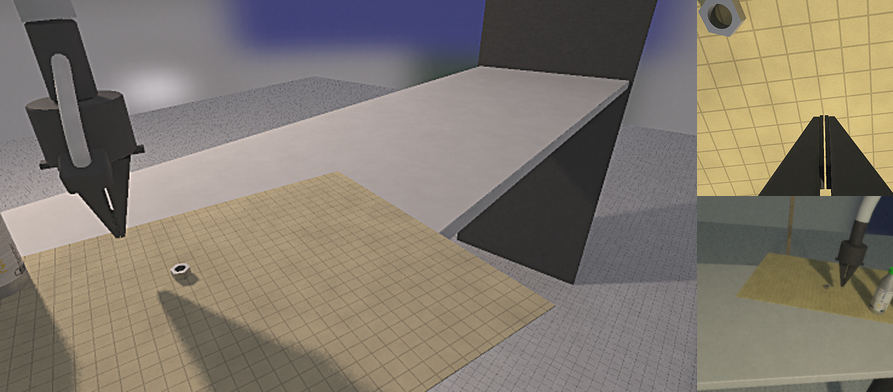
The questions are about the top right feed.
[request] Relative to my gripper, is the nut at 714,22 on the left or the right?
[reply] left
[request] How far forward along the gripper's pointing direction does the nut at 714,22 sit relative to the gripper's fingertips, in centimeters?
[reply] 4.1
